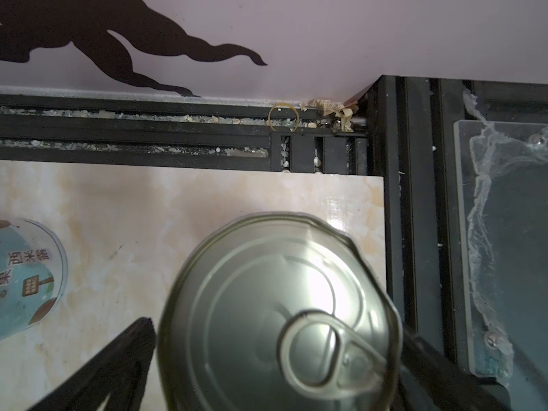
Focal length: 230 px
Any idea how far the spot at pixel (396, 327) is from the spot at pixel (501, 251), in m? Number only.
0.184

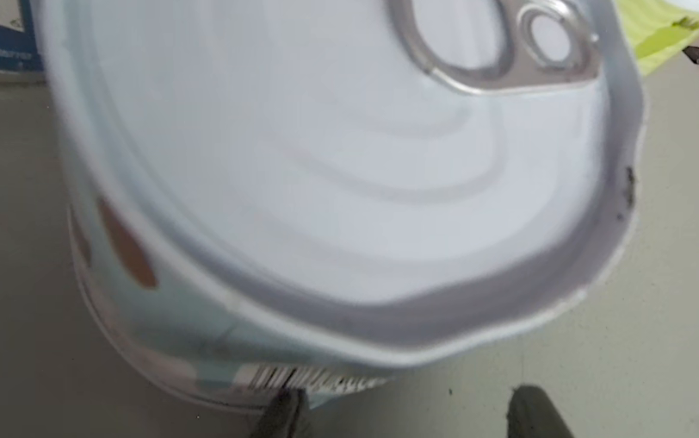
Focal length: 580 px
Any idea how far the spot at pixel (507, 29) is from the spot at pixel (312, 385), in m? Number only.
0.055

